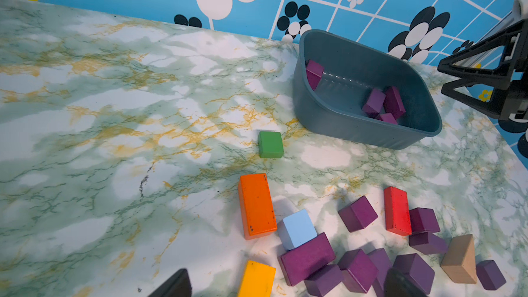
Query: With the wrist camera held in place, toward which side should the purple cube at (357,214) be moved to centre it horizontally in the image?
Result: left
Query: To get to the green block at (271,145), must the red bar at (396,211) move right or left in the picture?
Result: left
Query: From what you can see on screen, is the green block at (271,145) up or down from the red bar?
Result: up
